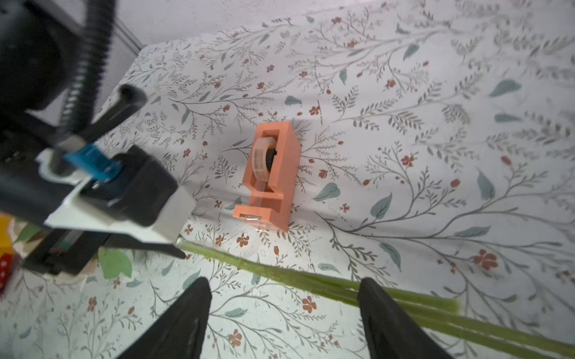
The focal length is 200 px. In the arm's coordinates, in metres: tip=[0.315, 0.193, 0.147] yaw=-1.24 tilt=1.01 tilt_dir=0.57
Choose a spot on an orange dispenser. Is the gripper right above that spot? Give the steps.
Orange dispenser: pixel (266, 213)
Spot straight below the gripper: (332, 292)
Gap right in the picture ≈ -0.049 m
Gap up in the picture ≈ 0.064 m
Picture right, in the arm's axes = (cos(yaw), sin(yaw)) = (cos(-1.24), sin(-1.24)) = (0.325, -0.946)
Picture up, in the arm's axes = (-sin(yaw), cos(yaw)) = (0.946, 0.325)
Move = gap right × picture right + gap up × picture up = -0.049 × (0.325, -0.946) + 0.064 × (0.946, 0.325) = (0.045, 0.067) m
New position = tip + move = (0.315, 0.193) + (0.045, 0.067) = (0.360, 0.260) m
Distance to move = √(0.045² + 0.067²) = 0.081 m
Lined up (within 0.02 m)? 0.081 ≥ 0.02, so no
